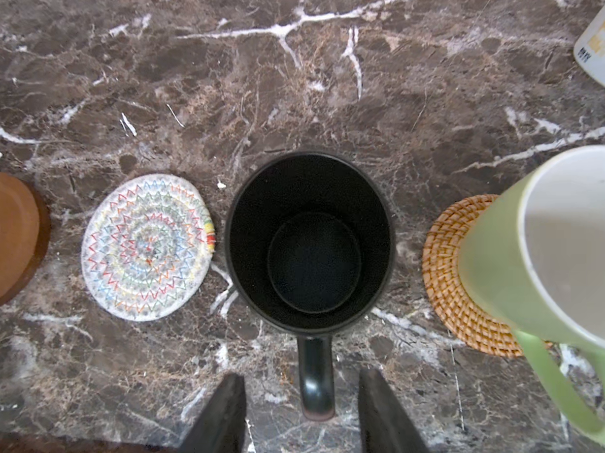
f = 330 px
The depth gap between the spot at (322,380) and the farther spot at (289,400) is 7.9 cm.
